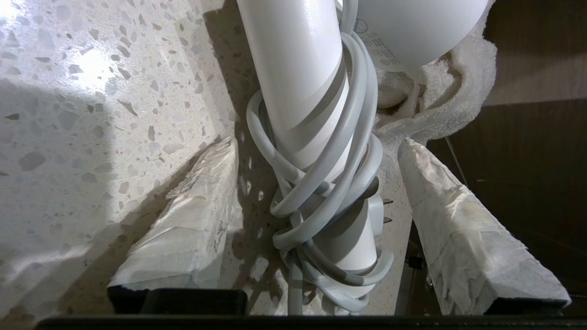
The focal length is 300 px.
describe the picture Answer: A wrist-camera view of an open gripper with white-wrapped fingers over what looks like a white hair dryer with a grey cord wound round its handle, lying on a speckled surface.
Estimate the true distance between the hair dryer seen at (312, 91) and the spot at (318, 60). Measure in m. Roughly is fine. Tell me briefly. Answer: Looks like 0.01 metres.
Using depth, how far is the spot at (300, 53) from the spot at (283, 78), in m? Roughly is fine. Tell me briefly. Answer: Somewhere around 0.01 metres.
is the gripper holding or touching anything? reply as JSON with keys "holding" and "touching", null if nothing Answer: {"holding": null, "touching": null}
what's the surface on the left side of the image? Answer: speckled stone-look countertop
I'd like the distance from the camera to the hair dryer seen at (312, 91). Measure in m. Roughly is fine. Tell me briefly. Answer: About 0.11 metres from the camera.
